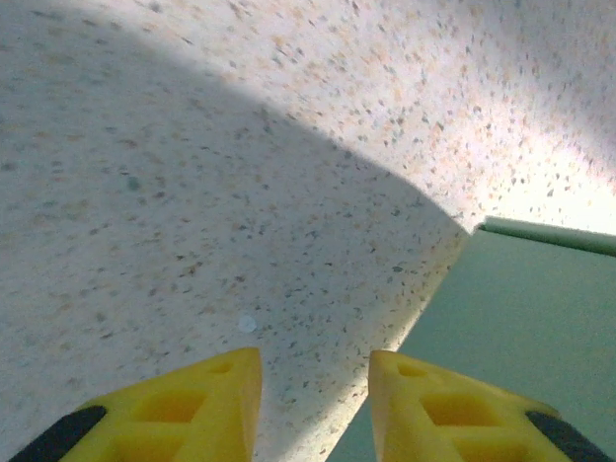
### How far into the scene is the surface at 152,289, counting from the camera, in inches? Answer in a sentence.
The distance from the camera to the surface at 152,289 is 5.8 inches.

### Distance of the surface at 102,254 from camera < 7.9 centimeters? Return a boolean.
false

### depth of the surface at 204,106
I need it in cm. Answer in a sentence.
The surface at 204,106 sits 14.4 centimeters from the camera.

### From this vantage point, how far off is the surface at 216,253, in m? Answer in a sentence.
The distance between the lens and the surface at 216,253 is 0.154 meters.

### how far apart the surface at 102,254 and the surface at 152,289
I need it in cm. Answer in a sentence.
In the real scene, the surface at 102,254 and the surface at 152,289 are separated by 2.2 centimeters, point to point.

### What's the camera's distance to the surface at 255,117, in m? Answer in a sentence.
The surface at 255,117 sits 0.150 meters from the camera.

